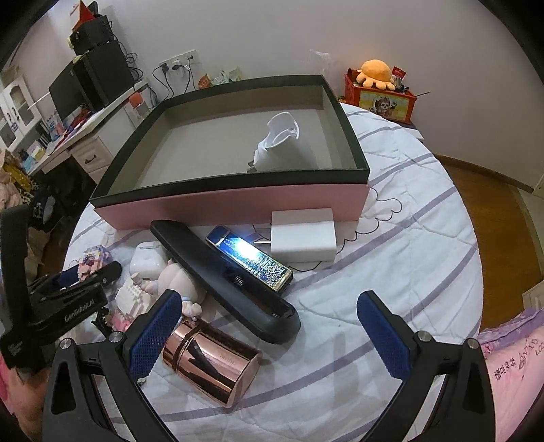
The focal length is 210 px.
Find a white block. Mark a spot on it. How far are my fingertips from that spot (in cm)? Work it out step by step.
Where the fingertips would meet: at (269, 291), depth ≈ 12.9 cm
White block: at (303, 234), depth ≈ 15.6 cm
Forward = object depth − fingertip depth = 15.6 − 12.9 = 2.7 cm
Right of the fingertips ≈ 2.5 cm
Down from the fingertips ≈ -3.5 cm
Distance = √(forward² + right² + down²) = √(2.7² + 2.5² + (-3.5)²) = 5.1 cm
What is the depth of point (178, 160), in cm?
26.0
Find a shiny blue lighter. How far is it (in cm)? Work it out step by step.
Pixel: (252, 258)
Opposite edges: (242, 267), (256, 247)
Apparent size = √((256 − 242)² + (267 − 247)²) = 24 px
True size ≈ 1.9 cm
Depth = focal length × true size ÷ apparent size = 210 × 1.9 ÷ 24 = 16.6 cm
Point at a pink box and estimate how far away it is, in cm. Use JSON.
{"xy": [238, 204], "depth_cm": 16.9}
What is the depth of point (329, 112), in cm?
24.0
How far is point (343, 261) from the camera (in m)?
0.16
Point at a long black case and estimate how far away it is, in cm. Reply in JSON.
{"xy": [224, 275], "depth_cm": 13.5}
